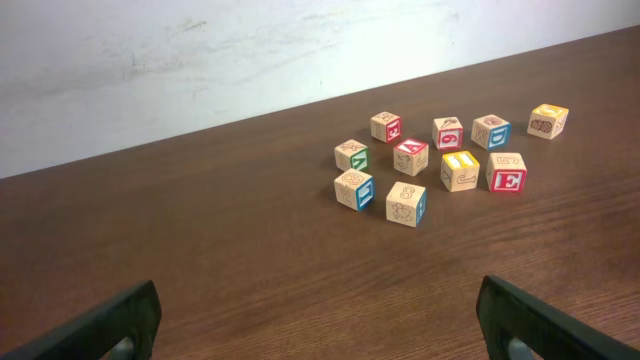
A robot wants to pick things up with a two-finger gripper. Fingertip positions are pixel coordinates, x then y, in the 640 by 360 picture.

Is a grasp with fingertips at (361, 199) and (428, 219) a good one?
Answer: No

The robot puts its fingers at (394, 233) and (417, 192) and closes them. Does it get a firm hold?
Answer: Yes

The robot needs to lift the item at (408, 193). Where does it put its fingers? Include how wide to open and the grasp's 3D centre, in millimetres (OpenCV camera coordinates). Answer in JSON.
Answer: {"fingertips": [[381, 205], [432, 218]], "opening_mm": 53, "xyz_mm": [87, 31, 330]}

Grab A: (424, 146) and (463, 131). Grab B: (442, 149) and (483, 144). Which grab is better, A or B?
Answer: A

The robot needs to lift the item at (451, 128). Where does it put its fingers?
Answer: [[426, 142], [465, 137]]

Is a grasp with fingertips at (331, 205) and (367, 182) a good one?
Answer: Yes

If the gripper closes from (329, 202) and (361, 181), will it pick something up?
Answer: Yes

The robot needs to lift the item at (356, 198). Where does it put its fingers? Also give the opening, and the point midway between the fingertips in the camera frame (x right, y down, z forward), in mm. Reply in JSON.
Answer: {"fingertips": [[321, 202], [386, 184]], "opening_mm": 78, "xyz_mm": [38, 14, 366]}

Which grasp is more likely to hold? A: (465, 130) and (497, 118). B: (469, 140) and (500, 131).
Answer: B

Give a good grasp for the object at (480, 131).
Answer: [[472, 148], [512, 132]]

